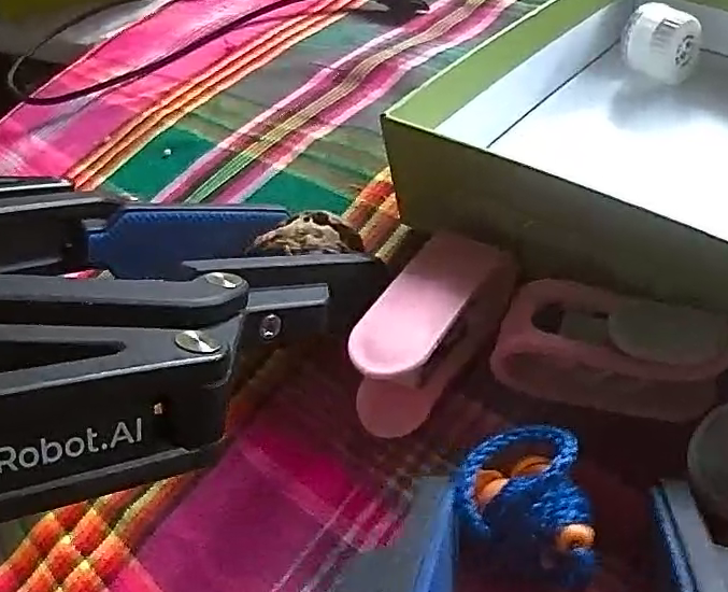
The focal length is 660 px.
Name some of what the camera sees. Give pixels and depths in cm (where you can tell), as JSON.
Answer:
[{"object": "walnut", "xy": [304, 236], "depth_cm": 15.5}, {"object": "blue knotted cord", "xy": [530, 503]}, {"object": "pink clip", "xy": [423, 330], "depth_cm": 13.2}]

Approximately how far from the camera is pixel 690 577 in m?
0.08

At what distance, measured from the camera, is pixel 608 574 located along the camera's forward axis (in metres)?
0.11

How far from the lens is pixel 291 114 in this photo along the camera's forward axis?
0.25 meters

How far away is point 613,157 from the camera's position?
7.32 inches

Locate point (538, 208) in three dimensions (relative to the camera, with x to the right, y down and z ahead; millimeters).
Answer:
(37, -19, 140)

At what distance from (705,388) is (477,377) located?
0.167ft

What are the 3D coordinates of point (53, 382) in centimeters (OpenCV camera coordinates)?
(-4.0, 1.0, 7.7)

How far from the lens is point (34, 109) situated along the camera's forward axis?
332 mm

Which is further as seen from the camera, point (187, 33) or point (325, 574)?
point (187, 33)

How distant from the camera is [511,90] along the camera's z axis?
0.643 feet

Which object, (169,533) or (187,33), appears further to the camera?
(187,33)

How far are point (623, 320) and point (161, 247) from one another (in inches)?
4.28

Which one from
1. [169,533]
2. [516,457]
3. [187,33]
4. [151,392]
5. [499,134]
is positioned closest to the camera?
[151,392]

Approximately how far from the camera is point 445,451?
137 millimetres

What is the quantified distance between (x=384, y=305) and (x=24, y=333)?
7.6cm

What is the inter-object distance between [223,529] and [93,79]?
0.926ft

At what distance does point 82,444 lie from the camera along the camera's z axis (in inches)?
3.19
